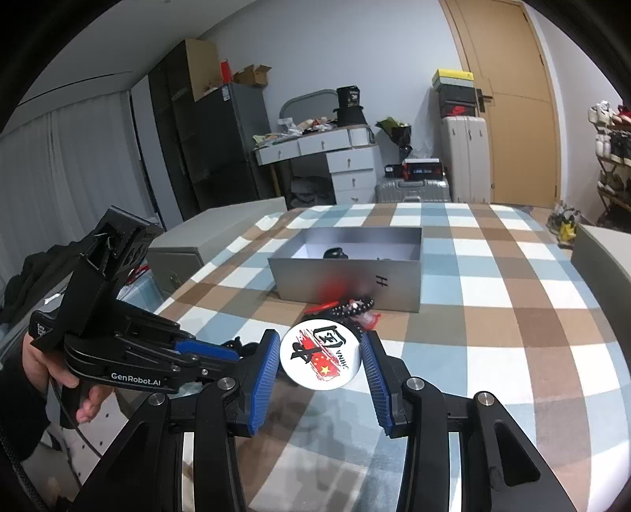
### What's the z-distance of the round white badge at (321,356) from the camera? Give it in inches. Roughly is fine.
5 inches

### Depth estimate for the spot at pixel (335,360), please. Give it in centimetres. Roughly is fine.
11 centimetres

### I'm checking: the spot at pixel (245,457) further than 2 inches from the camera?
yes

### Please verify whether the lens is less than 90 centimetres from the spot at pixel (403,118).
no

